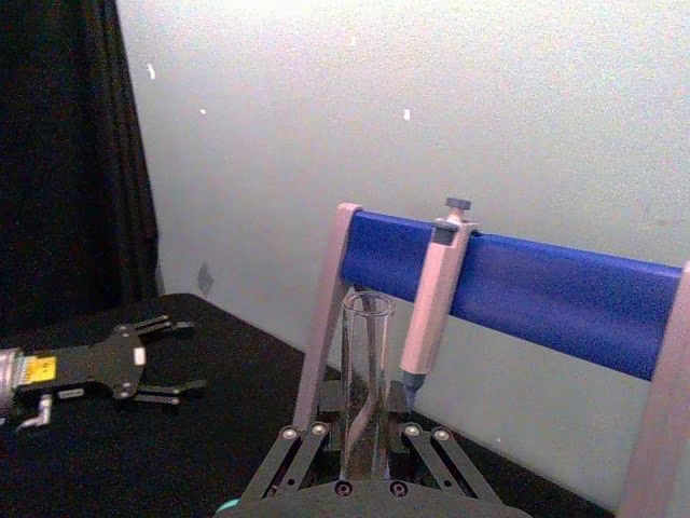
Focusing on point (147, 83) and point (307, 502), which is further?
point (147, 83)

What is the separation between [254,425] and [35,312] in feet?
2.23

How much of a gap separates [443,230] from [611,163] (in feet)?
0.53

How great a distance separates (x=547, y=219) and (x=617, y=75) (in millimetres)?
125

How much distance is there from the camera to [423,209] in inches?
18.72

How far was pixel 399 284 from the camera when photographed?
1.197 feet

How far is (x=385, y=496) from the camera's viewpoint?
99 millimetres

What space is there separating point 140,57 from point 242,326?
1.894ft

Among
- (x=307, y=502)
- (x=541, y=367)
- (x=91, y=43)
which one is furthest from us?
(x=91, y=43)

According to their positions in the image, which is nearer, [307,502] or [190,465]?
[307,502]

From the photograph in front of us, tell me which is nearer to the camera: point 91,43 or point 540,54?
point 540,54

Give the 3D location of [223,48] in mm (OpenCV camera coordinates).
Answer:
(-185, -330, 658)

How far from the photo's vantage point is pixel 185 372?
2.016ft

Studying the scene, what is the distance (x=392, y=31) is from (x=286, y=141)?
0.22m

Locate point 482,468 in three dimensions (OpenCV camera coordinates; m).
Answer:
(0.147, 0.220, 0.443)

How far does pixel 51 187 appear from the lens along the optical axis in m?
0.87

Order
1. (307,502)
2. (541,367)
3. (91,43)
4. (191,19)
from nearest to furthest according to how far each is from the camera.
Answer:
(307,502)
(541,367)
(191,19)
(91,43)

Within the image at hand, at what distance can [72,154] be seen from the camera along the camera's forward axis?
2.905 ft

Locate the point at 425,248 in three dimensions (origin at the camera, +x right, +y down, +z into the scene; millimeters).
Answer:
(68, -9, 349)

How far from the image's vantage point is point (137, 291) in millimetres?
991

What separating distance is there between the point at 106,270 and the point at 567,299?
0.99m

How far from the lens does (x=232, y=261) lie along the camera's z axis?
0.78m

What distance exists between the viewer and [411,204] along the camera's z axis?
1.589 ft
